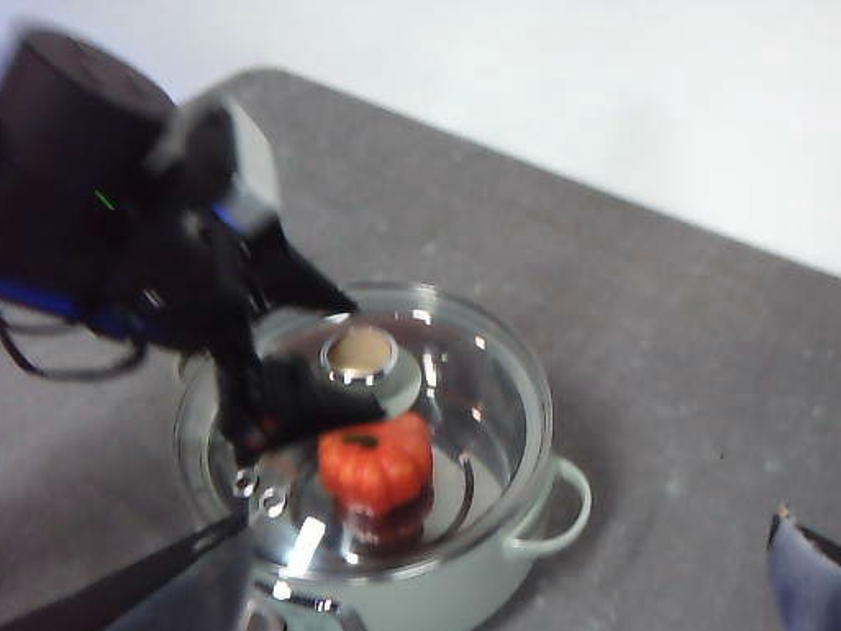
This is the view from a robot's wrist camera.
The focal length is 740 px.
The three-part move needed to put the fingertips on the pot at pixel (418,607) is six centimetres left, twenty-one centimetres down and twenty-five centimetres forward.
The lid at pixel (476,385) is located forty-two centimetres from the end effector's fingertips.
The distance from the camera to the orange pumpkin at pixel (376,463) is forty-nine centimetres.
The off-center distance of the orange pumpkin at pixel (376,463) from the gripper centerline is nine centimetres left.
